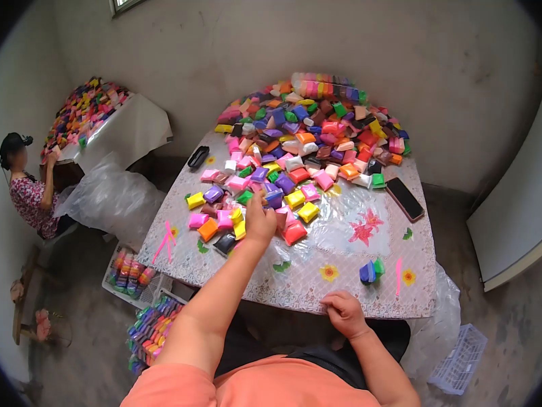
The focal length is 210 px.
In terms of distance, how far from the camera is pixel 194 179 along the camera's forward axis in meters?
0.742

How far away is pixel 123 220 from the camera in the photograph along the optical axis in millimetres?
971

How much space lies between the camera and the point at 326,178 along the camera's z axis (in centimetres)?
66.5

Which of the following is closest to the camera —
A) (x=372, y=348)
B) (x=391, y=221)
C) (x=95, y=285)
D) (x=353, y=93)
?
(x=372, y=348)

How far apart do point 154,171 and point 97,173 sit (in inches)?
26.08

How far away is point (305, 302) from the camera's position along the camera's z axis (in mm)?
465

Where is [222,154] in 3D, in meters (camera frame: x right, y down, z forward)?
(-0.195, -0.195, 0.807)

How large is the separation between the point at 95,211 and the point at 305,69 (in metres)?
1.332

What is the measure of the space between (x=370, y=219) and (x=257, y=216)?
0.354 meters

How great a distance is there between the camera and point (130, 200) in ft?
3.373

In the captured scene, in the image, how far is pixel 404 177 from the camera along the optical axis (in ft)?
2.208

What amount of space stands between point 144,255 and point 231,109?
2.454 ft

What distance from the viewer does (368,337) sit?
0.357 m

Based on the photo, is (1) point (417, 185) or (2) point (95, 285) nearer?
(1) point (417, 185)

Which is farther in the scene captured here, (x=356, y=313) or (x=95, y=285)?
(x=95, y=285)

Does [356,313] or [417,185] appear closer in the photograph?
[356,313]

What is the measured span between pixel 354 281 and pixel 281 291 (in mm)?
189

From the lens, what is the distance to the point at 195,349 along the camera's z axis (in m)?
0.219

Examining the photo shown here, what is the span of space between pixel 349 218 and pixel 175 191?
61.0 cm

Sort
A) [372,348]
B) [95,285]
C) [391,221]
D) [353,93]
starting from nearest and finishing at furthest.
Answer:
[372,348]
[391,221]
[353,93]
[95,285]

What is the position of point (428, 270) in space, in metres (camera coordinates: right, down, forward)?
(0.466, 0.197, 0.466)

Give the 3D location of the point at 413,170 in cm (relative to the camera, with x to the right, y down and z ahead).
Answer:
(57.8, -13.6, 70.0)

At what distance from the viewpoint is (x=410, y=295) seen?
435 millimetres
